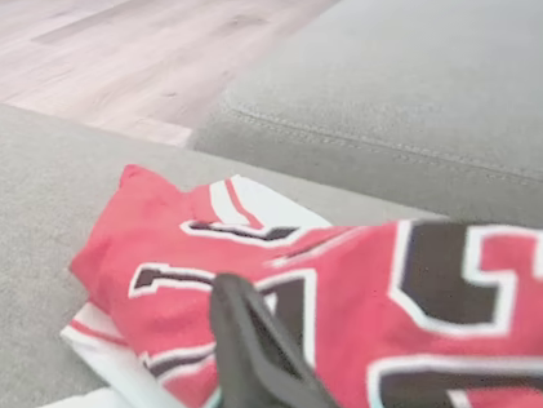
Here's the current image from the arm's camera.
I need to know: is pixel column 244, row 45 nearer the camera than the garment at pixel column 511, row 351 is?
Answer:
no
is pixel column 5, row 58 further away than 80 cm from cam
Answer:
yes
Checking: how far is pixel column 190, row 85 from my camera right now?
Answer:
about 155.8 cm
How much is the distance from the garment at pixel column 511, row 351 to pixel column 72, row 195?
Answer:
about 24.5 cm
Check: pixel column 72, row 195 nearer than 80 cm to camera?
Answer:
yes
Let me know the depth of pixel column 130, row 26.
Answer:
about 196.7 cm
